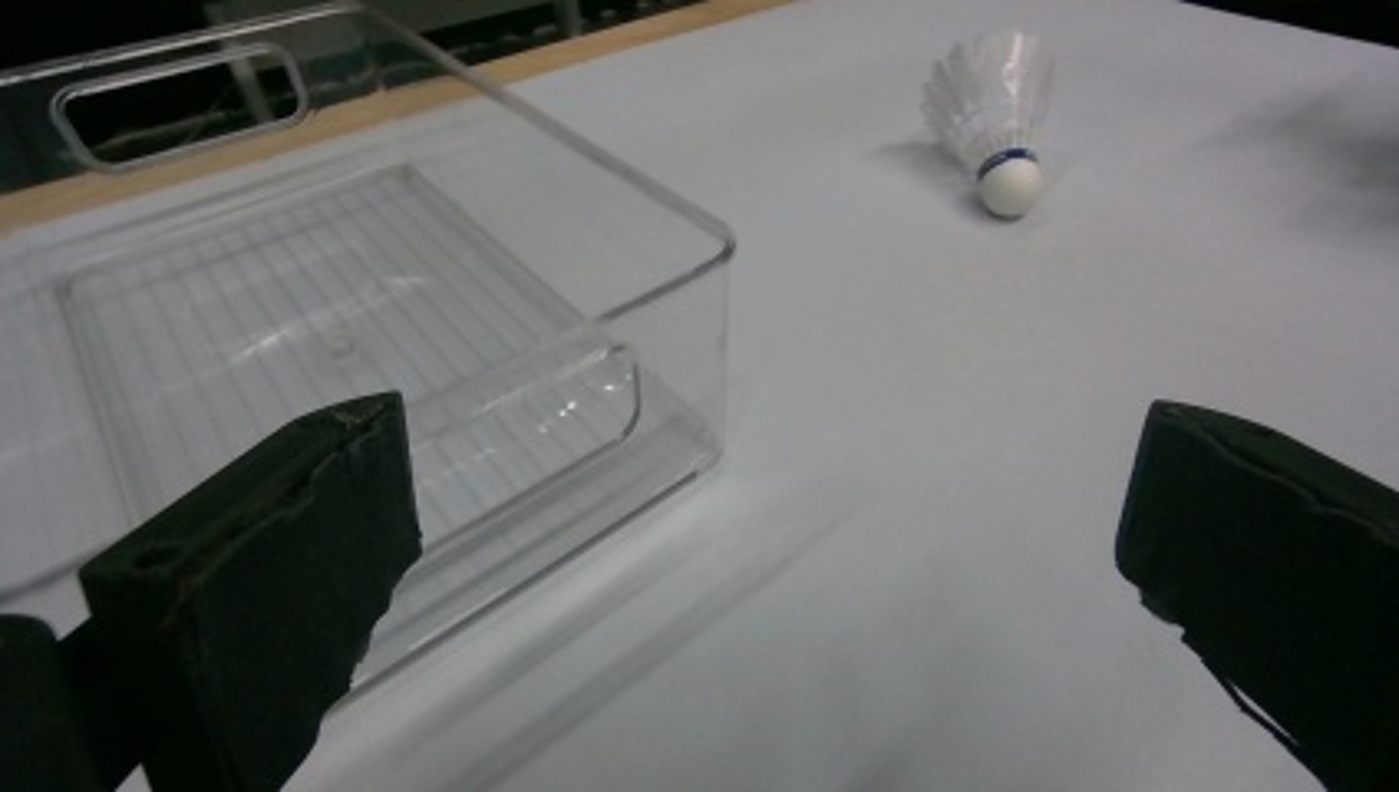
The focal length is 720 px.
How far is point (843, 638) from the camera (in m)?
0.184
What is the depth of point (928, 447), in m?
0.229
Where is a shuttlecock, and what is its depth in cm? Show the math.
Pixel: (994, 113)
Opposite edges: (927, 120), (1039, 127)
Apparent size = √((1039 - 927)² + (127 - 120)²) = 112 px
True size ≈ 5.1 cm
Depth = focal length · true size / apparent size = 720 · 5.1 / 112 = 32.8 cm
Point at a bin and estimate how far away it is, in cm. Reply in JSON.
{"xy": [678, 361], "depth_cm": 18.1}
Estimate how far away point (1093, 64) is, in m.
0.448
